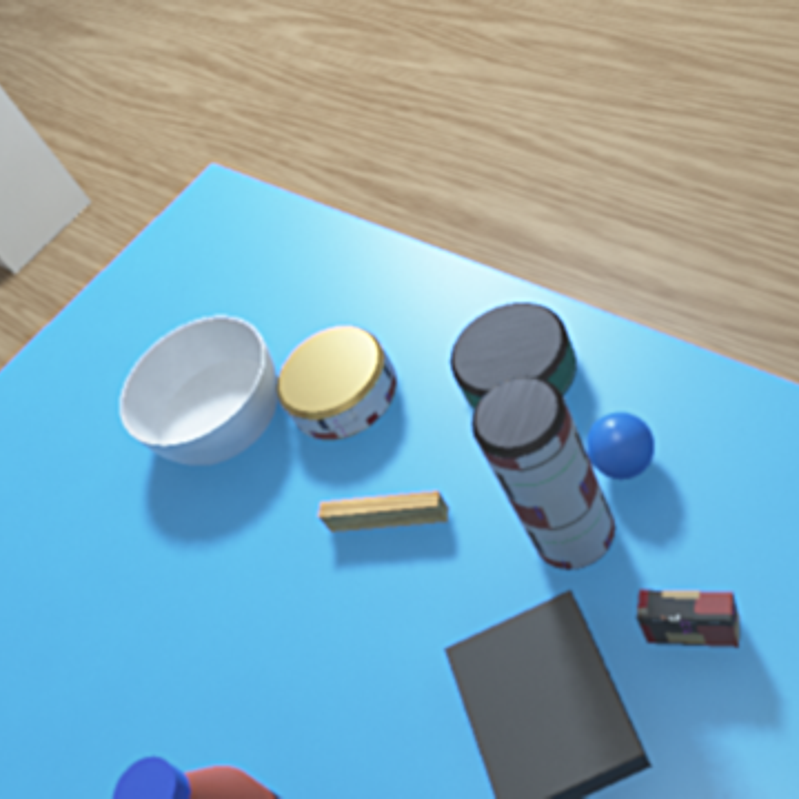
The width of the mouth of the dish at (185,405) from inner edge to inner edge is 117 millimeters.
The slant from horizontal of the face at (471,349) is 0 deg.
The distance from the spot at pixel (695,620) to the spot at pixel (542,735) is 104 millimeters.
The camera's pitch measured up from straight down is 43 deg.
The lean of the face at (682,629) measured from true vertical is 2 deg.
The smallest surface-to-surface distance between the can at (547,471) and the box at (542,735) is 21 millimeters.
